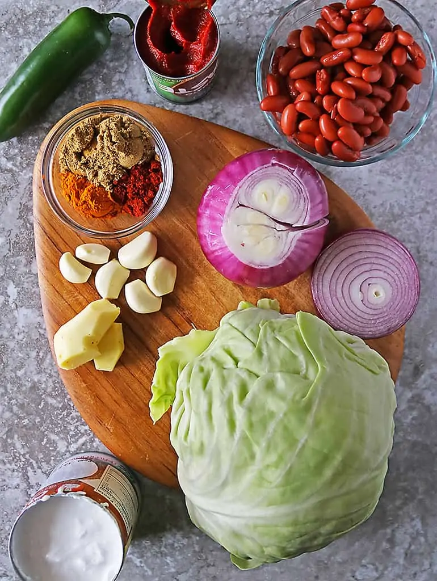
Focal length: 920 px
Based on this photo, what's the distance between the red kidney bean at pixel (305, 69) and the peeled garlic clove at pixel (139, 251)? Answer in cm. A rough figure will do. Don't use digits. Sixteen centimetres.
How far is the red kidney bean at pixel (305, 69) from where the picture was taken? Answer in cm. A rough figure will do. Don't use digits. Fifty-nine centimetres.
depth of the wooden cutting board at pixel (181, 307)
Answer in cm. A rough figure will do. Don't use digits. Sixty-three centimetres.
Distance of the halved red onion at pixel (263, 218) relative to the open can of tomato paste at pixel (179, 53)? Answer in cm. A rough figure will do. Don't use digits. Thirteen centimetres.
